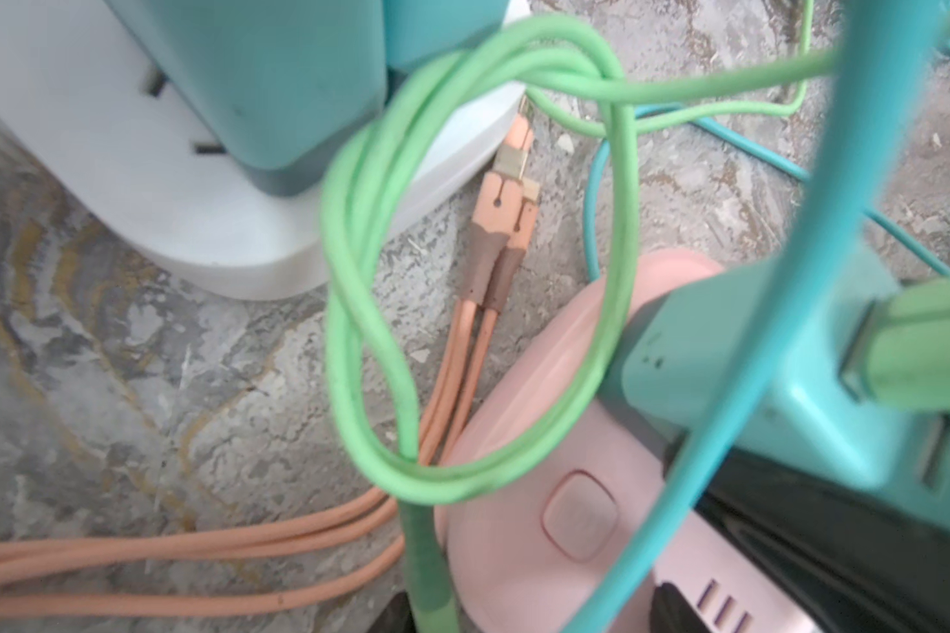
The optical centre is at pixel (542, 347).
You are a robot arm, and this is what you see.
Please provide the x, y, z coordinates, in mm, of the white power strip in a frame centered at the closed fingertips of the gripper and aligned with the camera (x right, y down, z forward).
(-79, -100, -26)
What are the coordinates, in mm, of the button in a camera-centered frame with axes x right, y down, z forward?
(10, 30, 95)
